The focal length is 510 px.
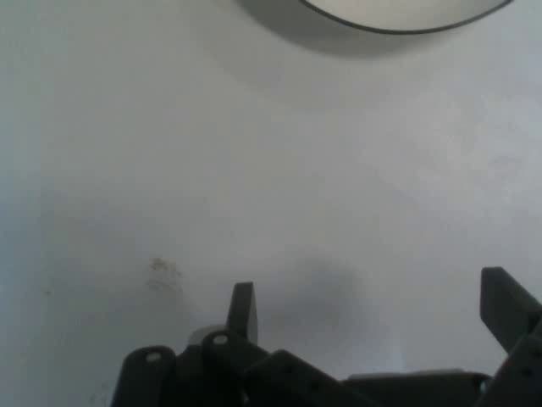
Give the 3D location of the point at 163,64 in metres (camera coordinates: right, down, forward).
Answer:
(-0.060, -0.077, 0.285)

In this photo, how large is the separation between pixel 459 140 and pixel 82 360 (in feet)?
0.797

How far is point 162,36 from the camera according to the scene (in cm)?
28.5

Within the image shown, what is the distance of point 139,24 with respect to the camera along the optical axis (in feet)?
0.933

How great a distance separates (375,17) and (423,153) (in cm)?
7.7

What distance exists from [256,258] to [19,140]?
0.147m

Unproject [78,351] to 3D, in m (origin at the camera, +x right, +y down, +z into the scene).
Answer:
(-0.108, 0.083, 0.290)

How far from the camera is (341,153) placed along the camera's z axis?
28.5 cm

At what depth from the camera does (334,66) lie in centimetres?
28.3

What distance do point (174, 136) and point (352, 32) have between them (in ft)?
0.372

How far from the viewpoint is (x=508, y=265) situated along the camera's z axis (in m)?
0.285

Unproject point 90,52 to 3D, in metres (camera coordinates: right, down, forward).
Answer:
(-0.100, -0.083, 0.285)

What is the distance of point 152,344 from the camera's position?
0.948 ft

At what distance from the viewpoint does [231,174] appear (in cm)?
28.6

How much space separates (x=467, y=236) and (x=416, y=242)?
0.091 feet

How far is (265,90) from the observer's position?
284 mm

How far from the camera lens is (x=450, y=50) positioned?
11.11 inches
